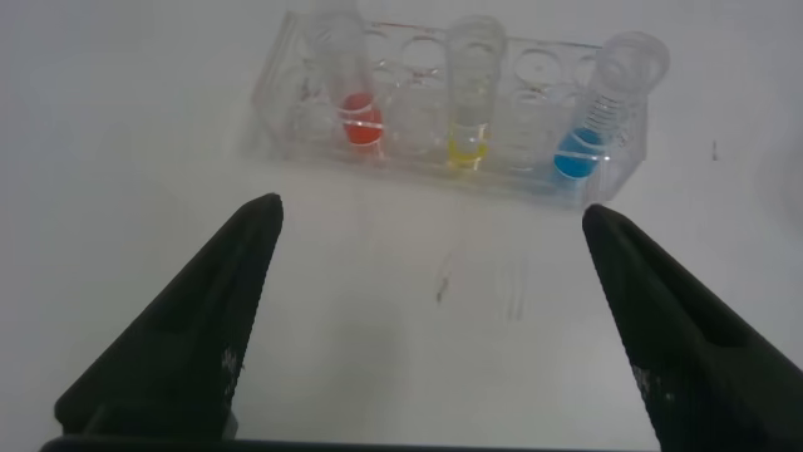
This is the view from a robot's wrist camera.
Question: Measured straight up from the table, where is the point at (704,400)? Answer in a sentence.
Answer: Measured up from the table, the point at (704,400) is at 20.0 centimeters.

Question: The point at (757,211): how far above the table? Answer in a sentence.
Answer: Measured up from the table, the point at (757,211) is at 0.0 centimeters.

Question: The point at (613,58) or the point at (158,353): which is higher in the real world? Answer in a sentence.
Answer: Of the point at (613,58) and the point at (158,353), the point at (158,353) is higher.

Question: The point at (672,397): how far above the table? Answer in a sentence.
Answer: Relative to the table, the height of the point at (672,397) is 19.1 centimeters.

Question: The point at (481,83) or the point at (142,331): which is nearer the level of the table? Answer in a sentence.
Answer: The one that's lower is the point at (481,83).

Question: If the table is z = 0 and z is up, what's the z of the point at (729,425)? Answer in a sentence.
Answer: Relative to the table, the height of the point at (729,425) is 20.4 centimeters.

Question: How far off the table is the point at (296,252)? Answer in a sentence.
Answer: Relative to the table, the height of the point at (296,252) is 0.0 centimeters.

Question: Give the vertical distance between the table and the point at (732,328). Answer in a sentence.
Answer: The point at (732,328) is 19.9 centimeters above the table.

